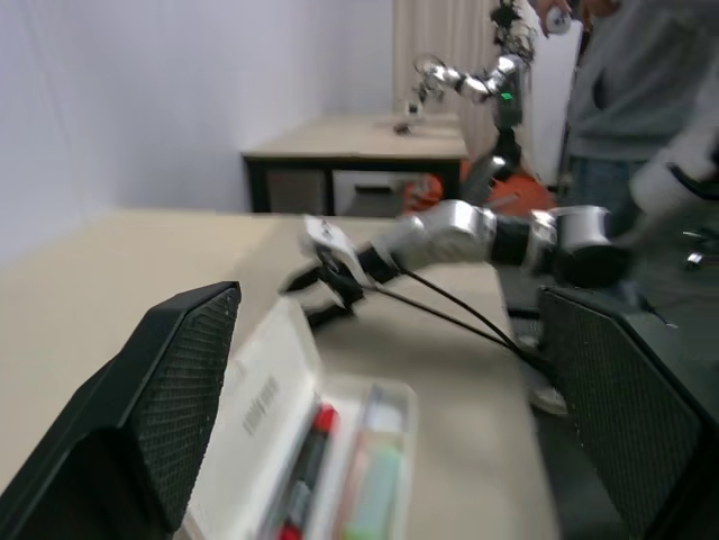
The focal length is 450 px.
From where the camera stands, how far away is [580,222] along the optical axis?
421mm

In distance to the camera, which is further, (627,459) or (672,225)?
(672,225)

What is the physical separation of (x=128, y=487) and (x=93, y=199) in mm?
925

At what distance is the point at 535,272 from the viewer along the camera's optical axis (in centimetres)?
44.2

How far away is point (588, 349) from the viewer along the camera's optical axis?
83mm

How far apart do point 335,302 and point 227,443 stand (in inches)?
11.65

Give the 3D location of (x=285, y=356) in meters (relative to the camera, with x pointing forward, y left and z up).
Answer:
(0.355, 0.059, -0.069)

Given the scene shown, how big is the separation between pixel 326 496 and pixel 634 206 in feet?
1.178

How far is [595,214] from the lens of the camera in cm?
42.2

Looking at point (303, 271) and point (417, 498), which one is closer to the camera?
point (417, 498)

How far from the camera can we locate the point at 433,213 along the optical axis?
462mm

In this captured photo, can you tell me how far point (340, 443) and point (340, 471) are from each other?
0.030 meters

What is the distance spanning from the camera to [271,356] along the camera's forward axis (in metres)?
0.332

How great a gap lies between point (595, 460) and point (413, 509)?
0.824ft

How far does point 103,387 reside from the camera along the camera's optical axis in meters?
0.061

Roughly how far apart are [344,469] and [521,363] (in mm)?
227

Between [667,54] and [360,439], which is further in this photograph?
[667,54]

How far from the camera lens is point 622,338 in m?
0.072

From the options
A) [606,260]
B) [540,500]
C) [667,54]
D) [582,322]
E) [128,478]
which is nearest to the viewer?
[128,478]

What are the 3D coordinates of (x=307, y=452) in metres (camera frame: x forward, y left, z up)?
(0.329, 0.039, -0.137)

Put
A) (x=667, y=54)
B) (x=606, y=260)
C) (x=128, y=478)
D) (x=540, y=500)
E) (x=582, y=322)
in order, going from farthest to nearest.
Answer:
(x=667, y=54) → (x=606, y=260) → (x=540, y=500) → (x=582, y=322) → (x=128, y=478)

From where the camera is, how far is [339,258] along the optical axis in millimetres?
463

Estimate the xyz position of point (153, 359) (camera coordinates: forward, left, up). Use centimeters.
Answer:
(6.4, 3.0, -1.3)
